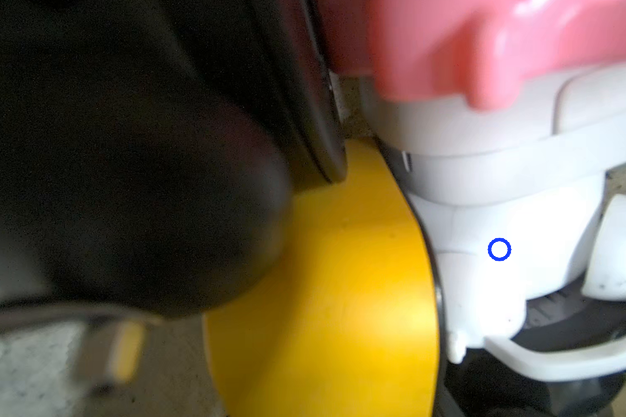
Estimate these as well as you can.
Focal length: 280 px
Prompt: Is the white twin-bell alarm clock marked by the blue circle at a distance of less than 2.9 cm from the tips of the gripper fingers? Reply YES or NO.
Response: NO.

